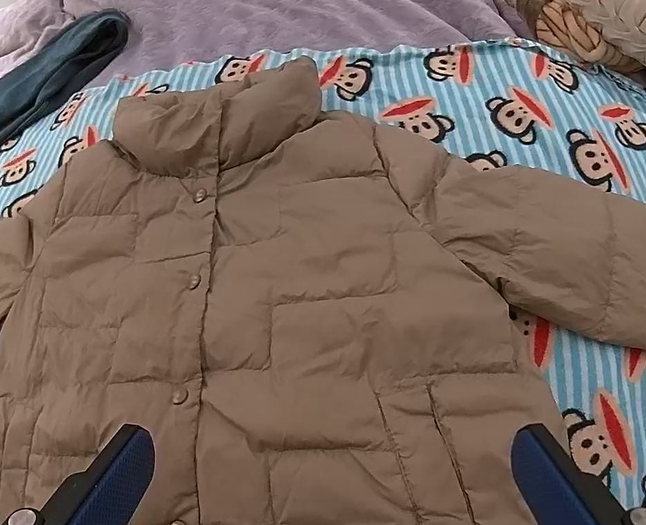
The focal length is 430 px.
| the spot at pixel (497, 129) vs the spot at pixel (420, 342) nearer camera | The spot at pixel (420, 342). |
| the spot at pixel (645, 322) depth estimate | 0.290 m. |
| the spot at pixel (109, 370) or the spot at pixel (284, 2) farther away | The spot at pixel (284, 2). |
